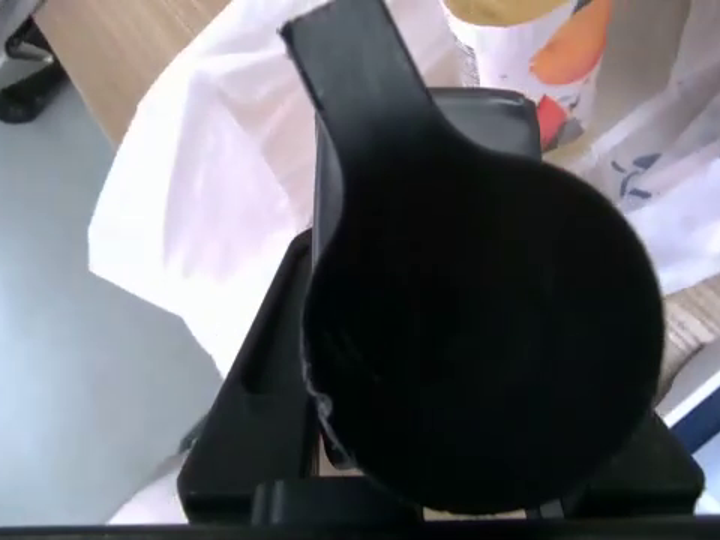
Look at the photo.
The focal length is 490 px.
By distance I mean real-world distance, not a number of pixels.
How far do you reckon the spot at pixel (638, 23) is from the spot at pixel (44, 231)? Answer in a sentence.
In the real scene, the spot at pixel (638, 23) and the spot at pixel (44, 231) are separated by 161.3 cm, point to point.
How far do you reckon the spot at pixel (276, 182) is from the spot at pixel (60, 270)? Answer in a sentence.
In the real scene, the spot at pixel (276, 182) and the spot at pixel (60, 270) are separated by 139.7 cm, point to point.
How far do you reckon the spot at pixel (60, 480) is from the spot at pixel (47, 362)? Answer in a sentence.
In the real scene, the spot at pixel (60, 480) and the spot at pixel (47, 362) are separated by 31.3 cm, point to point.
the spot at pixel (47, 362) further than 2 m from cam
No.
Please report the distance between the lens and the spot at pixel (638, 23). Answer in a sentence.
From where the picture was taken, the spot at pixel (638, 23) is about 27.5 cm away.
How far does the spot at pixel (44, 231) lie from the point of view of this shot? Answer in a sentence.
The distance between the lens and the spot at pixel (44, 231) is 145.1 cm.
